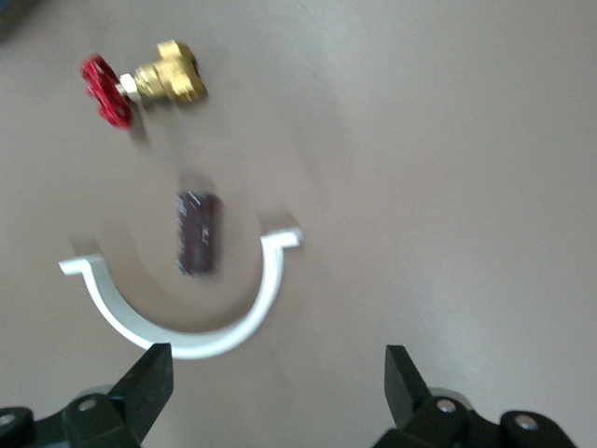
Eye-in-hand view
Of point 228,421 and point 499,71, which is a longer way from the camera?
point 228,421
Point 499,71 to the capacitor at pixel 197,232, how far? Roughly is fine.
0.25 m
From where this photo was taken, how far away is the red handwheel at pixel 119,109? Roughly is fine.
0.26 m
